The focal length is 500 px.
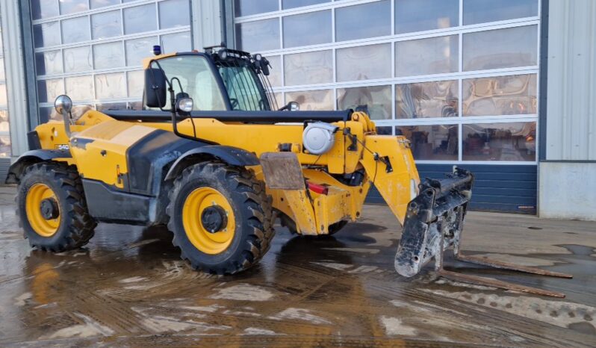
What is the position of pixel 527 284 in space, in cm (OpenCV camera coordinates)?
(199, 96, 432)

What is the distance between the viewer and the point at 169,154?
510cm

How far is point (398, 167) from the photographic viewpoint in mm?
4574

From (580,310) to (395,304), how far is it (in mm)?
1363

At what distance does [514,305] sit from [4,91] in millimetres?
15222

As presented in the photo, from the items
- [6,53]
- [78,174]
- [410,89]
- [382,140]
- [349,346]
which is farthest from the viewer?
[6,53]

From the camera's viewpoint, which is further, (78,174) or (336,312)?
(78,174)

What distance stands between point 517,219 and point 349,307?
202 inches

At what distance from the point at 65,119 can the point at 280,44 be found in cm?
558

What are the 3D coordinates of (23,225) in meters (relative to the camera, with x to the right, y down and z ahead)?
(-3.31, 0.62, 5.99)

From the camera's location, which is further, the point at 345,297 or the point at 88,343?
the point at 345,297

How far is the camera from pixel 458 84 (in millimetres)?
8773

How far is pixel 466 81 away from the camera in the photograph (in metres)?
8.70

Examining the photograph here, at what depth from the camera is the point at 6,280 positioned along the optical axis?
4.83m

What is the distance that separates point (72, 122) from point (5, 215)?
3722 millimetres

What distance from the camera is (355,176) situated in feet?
16.8

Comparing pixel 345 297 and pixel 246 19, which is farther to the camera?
pixel 246 19

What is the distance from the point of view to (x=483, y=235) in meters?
6.59

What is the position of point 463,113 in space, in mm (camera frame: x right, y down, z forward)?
(2916, -1060, 8758)

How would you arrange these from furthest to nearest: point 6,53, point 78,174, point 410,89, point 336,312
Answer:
point 6,53 → point 410,89 → point 78,174 → point 336,312

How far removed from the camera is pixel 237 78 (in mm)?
5934

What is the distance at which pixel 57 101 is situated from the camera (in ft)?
19.0

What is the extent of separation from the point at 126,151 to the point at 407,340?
11.3ft
